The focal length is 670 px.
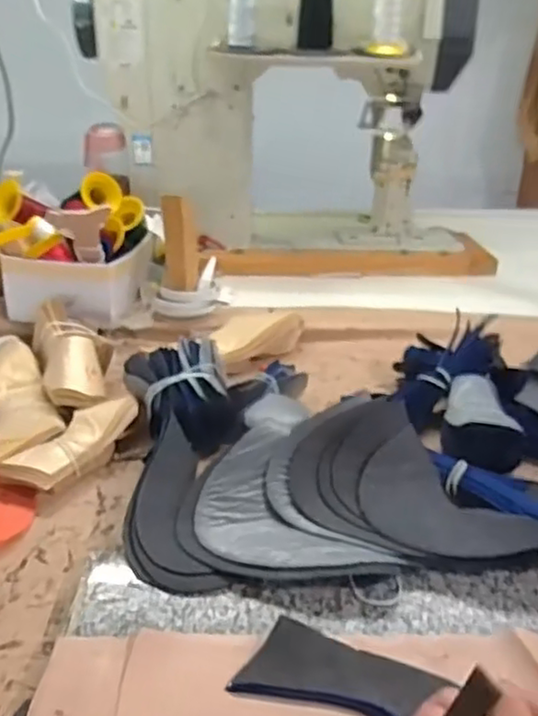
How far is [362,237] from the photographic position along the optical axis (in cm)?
114.8

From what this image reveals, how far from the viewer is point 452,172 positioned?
2.31m

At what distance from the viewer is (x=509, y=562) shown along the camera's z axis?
0.57 meters

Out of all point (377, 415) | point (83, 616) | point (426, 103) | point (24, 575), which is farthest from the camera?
point (426, 103)

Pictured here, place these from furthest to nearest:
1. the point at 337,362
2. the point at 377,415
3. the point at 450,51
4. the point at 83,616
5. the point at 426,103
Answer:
the point at 426,103 → the point at 450,51 → the point at 337,362 → the point at 377,415 → the point at 83,616

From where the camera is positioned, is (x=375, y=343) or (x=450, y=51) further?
(x=450, y=51)

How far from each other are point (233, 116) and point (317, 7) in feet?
0.67

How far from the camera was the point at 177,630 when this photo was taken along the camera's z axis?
0.51 m

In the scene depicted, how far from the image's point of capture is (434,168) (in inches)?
90.88

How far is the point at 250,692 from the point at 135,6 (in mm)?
929

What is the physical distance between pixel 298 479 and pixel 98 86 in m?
0.74

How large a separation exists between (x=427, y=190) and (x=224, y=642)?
6.845 ft

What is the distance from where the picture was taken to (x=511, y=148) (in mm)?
2255

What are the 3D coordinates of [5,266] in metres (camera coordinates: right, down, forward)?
(-0.347, -0.122, 0.888)

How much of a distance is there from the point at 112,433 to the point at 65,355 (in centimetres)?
12.8

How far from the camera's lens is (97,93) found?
3.401 feet

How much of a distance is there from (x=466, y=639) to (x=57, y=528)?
368 mm

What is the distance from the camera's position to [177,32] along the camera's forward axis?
99.9cm

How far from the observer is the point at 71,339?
2.558 ft

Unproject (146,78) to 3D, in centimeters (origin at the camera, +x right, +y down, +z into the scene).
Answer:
(-18.8, -42.9, 102.6)

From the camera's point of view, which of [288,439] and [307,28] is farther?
[307,28]

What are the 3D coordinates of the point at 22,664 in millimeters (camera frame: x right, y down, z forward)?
(-185, 230, 508)

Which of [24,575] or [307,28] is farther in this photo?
[307,28]
